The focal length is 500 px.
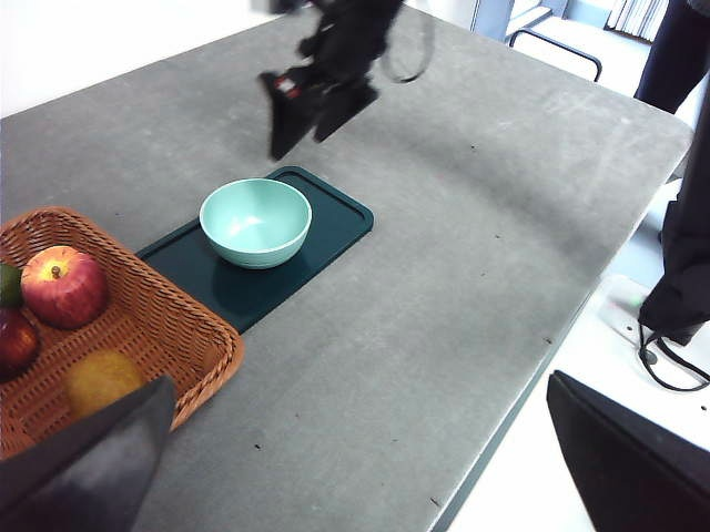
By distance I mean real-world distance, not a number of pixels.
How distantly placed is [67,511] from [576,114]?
0.961 m

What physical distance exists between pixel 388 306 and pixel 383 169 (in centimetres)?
25.4

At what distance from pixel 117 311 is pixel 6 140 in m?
0.384

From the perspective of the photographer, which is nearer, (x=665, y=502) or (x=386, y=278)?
(x=665, y=502)

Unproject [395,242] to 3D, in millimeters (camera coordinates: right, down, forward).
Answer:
(41, -31, 634)

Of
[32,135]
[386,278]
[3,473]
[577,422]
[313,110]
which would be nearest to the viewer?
[3,473]

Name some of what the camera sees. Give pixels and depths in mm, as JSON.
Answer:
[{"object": "wicker basket", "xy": [168, 321], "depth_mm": 478}, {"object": "golden fruit", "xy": [101, 380], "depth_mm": 410}, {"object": "plate", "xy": [334, 222], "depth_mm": 645}, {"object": "dark maroon fruit", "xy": [13, 338], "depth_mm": 433}, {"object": "red apple", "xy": [62, 284], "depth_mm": 453}, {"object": "teal bowl", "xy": [256, 220], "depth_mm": 614}]

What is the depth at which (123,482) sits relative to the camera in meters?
0.100

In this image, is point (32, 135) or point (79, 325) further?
point (32, 135)

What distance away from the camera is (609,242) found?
2.190 ft

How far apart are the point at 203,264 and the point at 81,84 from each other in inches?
17.98

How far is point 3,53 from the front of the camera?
27.32 inches

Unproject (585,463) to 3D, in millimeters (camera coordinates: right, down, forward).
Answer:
(46, 41, 104)

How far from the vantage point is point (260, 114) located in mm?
802

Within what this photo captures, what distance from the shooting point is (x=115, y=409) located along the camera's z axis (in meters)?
0.102

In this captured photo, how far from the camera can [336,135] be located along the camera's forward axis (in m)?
0.782

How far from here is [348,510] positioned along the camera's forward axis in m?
0.414

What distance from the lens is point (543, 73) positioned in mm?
983
